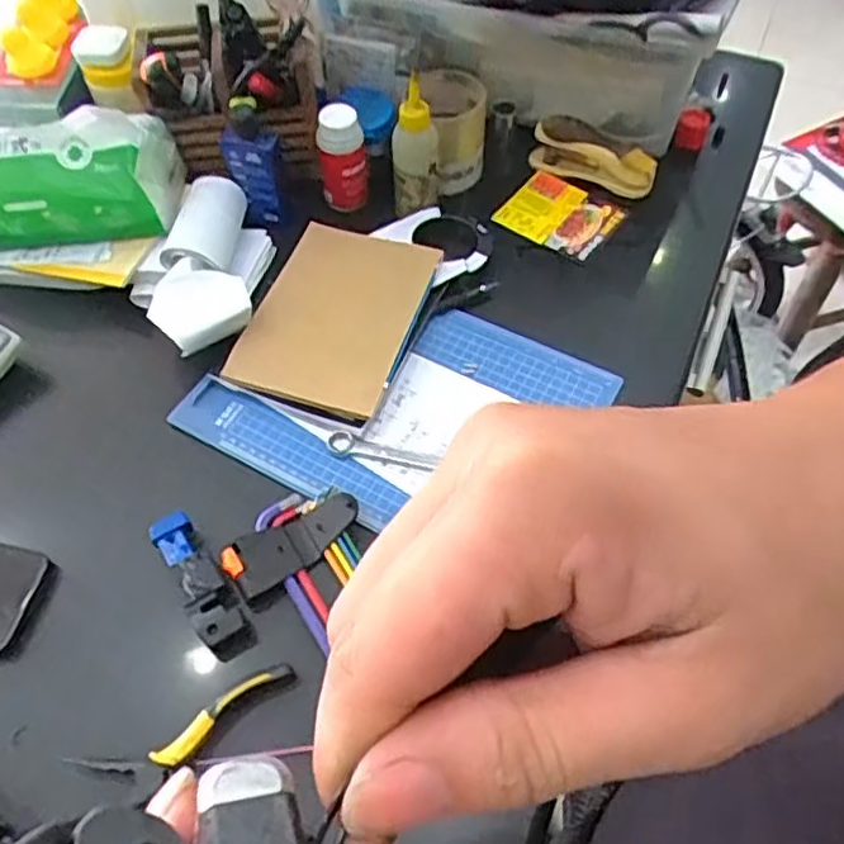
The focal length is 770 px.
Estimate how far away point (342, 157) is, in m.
0.713
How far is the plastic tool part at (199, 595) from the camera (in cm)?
54.9
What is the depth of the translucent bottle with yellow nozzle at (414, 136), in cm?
69.9
